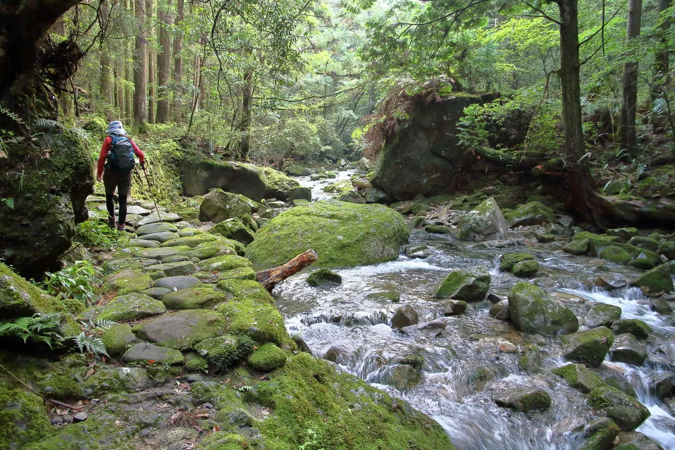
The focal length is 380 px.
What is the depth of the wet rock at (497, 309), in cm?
525.0
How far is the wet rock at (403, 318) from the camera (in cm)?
496.1
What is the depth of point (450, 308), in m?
5.367
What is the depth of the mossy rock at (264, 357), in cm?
254.5
